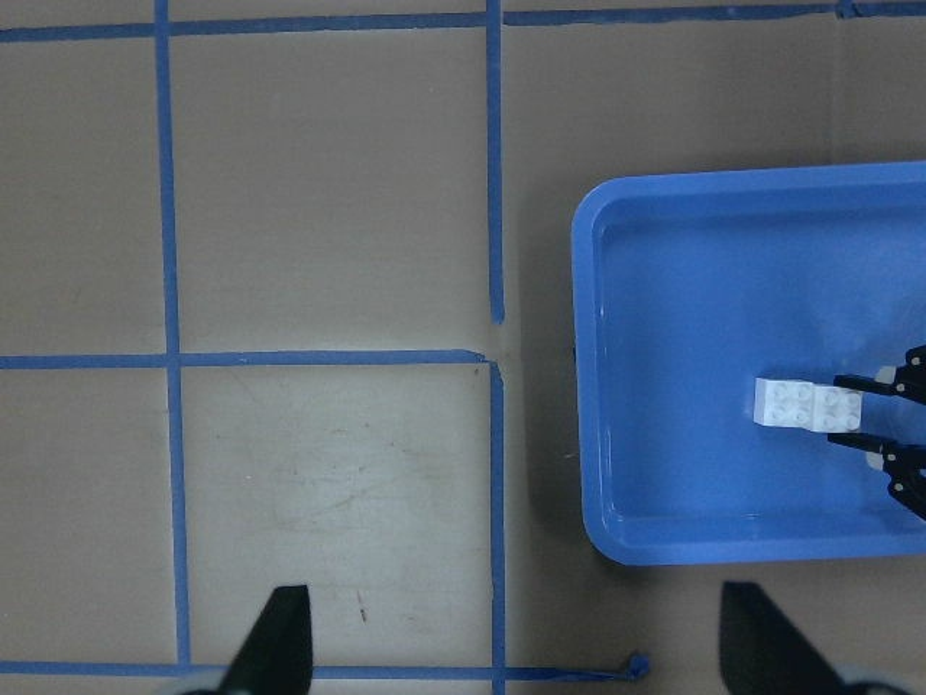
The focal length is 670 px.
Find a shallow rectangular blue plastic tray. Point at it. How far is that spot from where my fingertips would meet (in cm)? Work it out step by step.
Where the fingertips would meet: at (518, 591), depth ≈ 16.0 cm
Shallow rectangular blue plastic tray: at (718, 281), depth ≈ 48.1 cm
Forward = object depth - fingertip depth = 48.1 - 16.0 = 32.1 cm
Right of the fingertips ≈ 16.8 cm
Down from the fingertips ≈ -10.7 cm
Total distance = √(forward² + right² + down²) = √(32.1² + 16.8² + (-10.7)²) = 37.8 cm
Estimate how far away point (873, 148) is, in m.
0.47
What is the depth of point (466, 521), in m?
0.50
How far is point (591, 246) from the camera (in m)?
0.45
